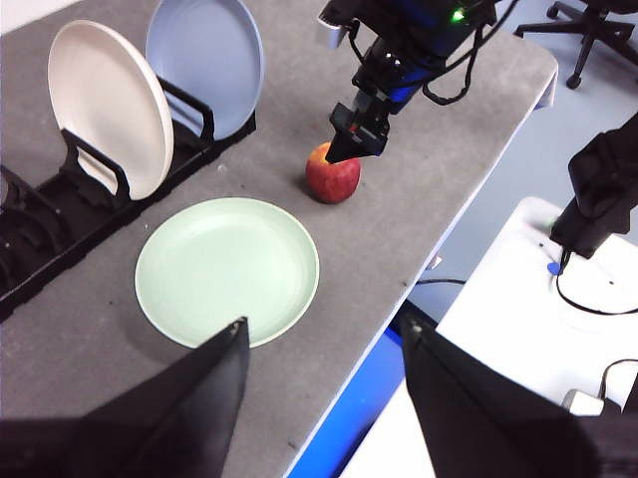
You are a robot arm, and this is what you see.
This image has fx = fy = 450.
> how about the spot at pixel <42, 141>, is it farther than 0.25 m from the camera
Yes
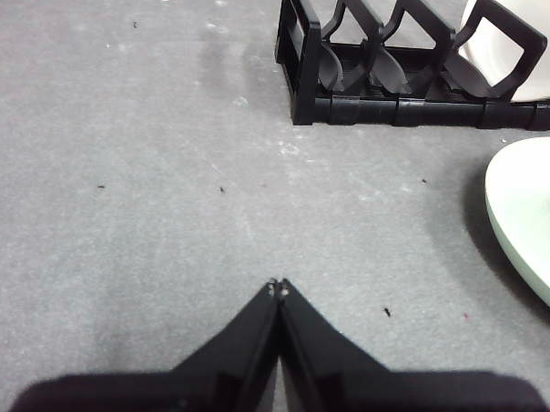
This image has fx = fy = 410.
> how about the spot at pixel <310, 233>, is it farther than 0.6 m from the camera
No
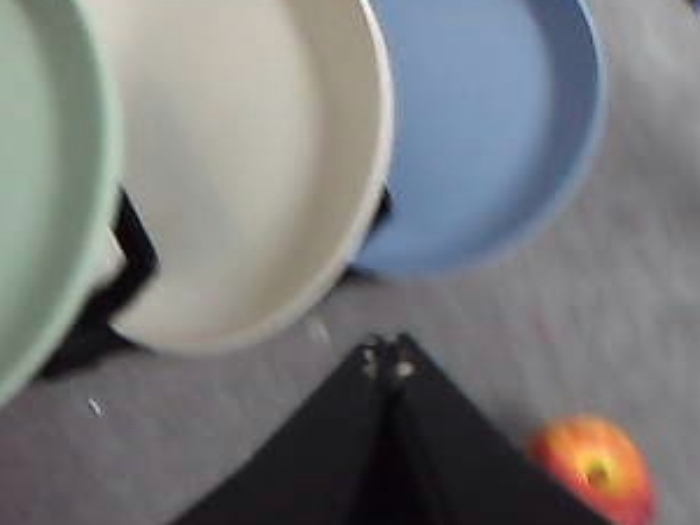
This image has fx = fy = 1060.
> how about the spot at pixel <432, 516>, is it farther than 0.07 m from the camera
Yes
